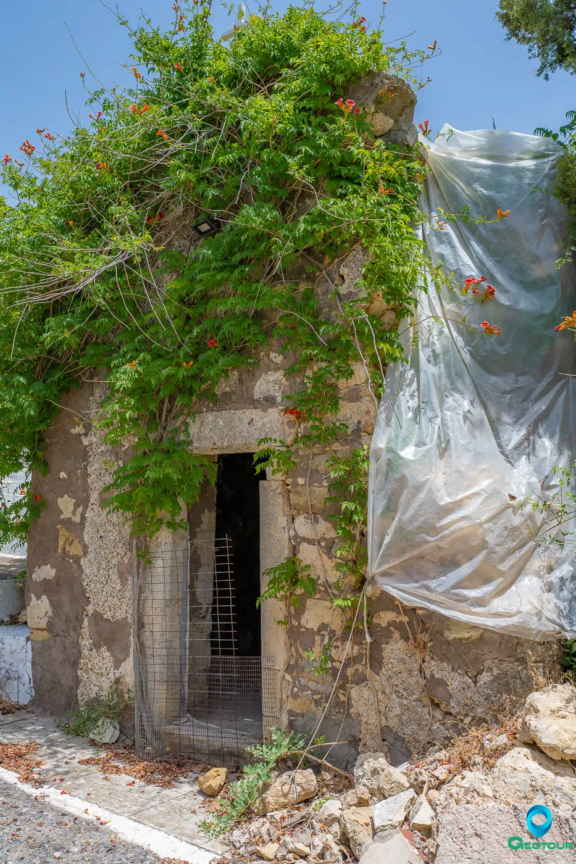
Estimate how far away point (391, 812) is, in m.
2.676
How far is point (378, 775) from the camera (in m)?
2.922
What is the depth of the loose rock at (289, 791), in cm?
322.1
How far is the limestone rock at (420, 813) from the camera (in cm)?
252.0
